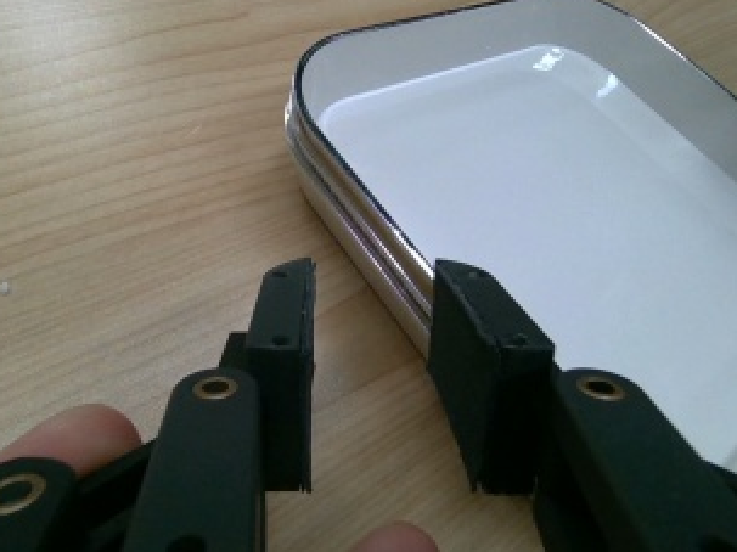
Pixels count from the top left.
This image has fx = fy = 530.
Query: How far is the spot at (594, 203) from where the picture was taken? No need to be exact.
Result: 0.18 metres
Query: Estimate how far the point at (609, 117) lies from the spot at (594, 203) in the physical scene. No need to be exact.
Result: 0.04 metres
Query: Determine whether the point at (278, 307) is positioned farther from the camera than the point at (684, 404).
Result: no
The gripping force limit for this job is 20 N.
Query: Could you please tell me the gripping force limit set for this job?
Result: 20 N
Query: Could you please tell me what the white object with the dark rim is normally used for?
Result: Holding or serving items
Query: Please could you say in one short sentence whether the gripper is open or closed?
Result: The gripper is open.
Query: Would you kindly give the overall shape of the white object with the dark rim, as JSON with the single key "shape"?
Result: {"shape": "rounded rectangle"}
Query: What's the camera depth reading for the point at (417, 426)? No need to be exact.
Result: 0.13 metres
